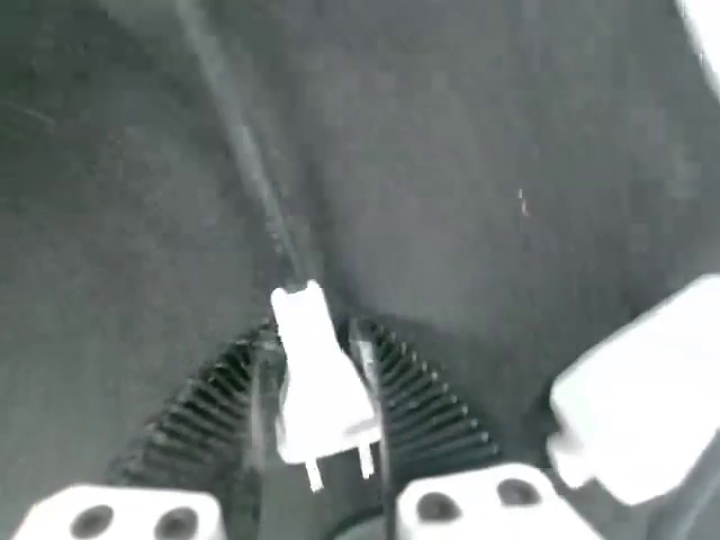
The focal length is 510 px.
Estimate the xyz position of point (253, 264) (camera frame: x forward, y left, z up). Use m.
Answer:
(0.116, 0.023, -0.001)

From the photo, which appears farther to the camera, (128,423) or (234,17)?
(128,423)

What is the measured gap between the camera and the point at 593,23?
102 millimetres

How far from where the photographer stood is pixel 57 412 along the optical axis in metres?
0.126

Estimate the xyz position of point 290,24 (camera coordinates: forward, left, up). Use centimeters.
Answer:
(9.8, 1.2, 4.5)

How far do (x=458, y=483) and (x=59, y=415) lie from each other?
101 mm

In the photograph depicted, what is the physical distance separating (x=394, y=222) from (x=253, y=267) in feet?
0.109

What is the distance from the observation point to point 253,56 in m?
0.099

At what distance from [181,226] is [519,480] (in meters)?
0.082

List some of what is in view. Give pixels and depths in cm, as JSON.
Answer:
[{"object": "white socket block", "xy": [647, 406], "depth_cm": 11.5}, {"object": "white two-prong plug", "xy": [317, 388], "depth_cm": 11.2}]

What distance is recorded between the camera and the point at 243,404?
0.096 m

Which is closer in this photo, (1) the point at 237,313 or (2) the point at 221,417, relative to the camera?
(2) the point at 221,417

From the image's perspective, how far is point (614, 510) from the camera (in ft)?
0.498

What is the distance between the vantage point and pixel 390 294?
121 millimetres

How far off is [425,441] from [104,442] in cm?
8.8

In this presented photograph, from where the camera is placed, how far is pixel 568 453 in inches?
5.46

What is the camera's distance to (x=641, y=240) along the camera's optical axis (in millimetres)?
120
